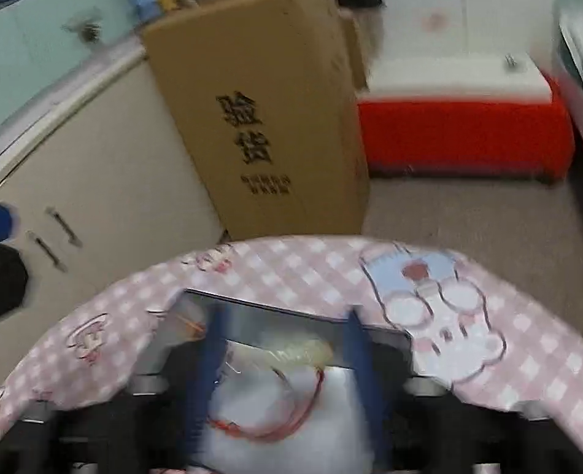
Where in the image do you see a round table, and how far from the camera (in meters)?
(531, 312), 0.218 meters

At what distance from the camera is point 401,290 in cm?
26.2

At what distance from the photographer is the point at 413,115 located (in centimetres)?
113.9

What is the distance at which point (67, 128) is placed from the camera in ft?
2.31

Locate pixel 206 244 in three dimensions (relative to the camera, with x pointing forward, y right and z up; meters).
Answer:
(1.231, -0.279, -0.024)

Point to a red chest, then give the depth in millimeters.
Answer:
(463, 129), 1117 millimeters

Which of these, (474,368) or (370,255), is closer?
(474,368)

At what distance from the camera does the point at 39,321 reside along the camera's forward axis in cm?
66.4

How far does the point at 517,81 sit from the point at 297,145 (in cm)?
77.3

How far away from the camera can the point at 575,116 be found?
3.172 ft

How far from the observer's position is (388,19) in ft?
4.06

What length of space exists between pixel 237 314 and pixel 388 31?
1.40 metres

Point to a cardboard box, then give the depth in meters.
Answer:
(266, 104), 0.883 meters

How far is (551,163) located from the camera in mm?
1088

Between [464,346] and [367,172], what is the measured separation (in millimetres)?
1156

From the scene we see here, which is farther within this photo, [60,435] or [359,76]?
[359,76]

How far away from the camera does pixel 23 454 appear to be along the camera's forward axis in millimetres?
51

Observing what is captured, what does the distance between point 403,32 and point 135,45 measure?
96.6 cm

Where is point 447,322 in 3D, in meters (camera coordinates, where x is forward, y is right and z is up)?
(0.233, 0.103, -0.057)

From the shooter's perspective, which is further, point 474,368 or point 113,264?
point 113,264
